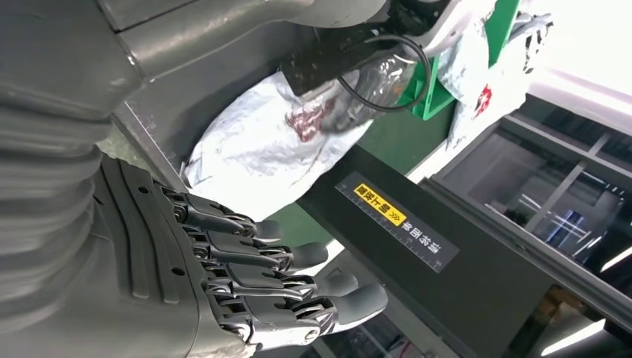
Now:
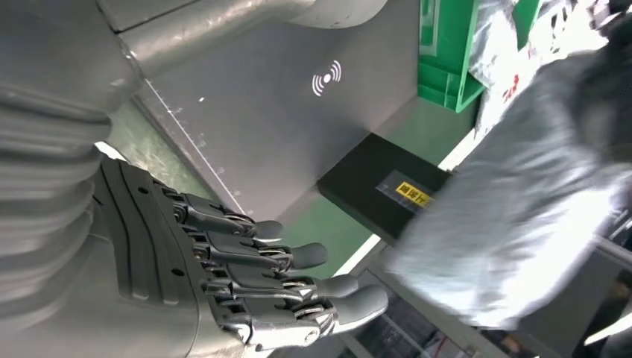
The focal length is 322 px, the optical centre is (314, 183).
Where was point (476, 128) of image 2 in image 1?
[448, 139]
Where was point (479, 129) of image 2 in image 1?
[451, 140]
